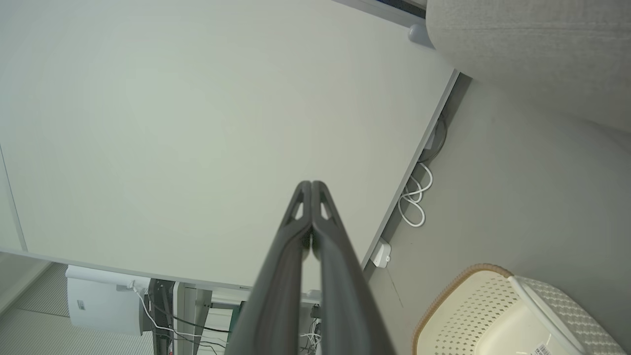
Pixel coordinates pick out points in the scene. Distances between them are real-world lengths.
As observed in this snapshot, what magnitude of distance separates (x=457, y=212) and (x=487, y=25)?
20.40 inches

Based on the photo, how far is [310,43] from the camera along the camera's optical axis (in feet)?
1.86

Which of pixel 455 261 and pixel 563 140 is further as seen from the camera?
pixel 455 261

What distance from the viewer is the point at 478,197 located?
57.6 centimetres

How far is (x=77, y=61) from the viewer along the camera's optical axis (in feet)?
1.74

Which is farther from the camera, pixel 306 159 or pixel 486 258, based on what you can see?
pixel 306 159

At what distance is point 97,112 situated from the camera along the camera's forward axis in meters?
0.58

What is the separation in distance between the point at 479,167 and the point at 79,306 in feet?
5.21

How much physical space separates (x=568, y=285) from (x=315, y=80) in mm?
638

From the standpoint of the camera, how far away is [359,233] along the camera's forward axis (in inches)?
33.27

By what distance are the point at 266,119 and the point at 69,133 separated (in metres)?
0.51

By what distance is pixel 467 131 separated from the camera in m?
0.65

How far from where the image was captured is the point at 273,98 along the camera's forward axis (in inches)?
24.25

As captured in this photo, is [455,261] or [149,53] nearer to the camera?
[149,53]

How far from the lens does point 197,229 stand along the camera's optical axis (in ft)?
2.53

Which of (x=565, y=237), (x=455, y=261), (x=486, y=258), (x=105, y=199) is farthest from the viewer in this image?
(x=105, y=199)

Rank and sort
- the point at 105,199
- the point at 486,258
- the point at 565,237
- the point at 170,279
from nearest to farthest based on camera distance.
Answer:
1. the point at 565,237
2. the point at 486,258
3. the point at 105,199
4. the point at 170,279

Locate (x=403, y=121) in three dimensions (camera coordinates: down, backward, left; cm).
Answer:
(-15.5, -67.9, -25.5)

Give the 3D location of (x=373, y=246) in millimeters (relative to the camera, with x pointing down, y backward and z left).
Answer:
(259, -875, -217)

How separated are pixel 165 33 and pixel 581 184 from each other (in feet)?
2.84

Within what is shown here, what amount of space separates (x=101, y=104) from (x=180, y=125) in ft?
0.63

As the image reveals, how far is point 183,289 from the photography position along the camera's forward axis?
924 millimetres

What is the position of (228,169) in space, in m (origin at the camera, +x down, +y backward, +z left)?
(-0.018, -0.690, 0.243)
